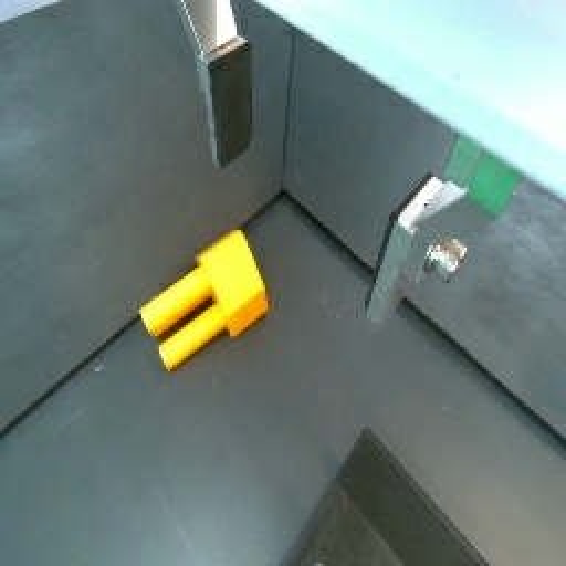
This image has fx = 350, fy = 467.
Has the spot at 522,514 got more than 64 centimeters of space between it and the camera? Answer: no
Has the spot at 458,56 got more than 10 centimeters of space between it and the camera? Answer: no
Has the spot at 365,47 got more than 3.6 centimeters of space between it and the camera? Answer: yes
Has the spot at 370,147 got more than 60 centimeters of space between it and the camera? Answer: no
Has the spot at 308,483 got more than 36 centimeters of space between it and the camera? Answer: no
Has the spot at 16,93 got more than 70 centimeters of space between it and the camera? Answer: no
